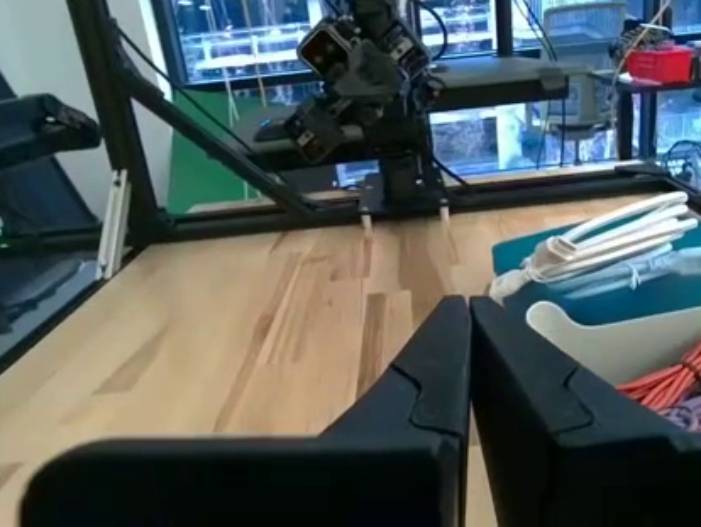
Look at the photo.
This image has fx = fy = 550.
tcp to the white plug strip at (627, 244) along the approach axis, how far
(in centimetres) Answer in a sentence.
=> In the gripper's forward direction, the gap from the tips to the white plug strip at (627, 244) measures 24.8 cm.
What left-right shift would put the TCP in line with the white plug strip at (627, 244) (centimetres)? Answer in a sentence.
=> Lining my fingers up with the white plug strip at (627, 244) takes a sideways move of 12.7 cm to the right.
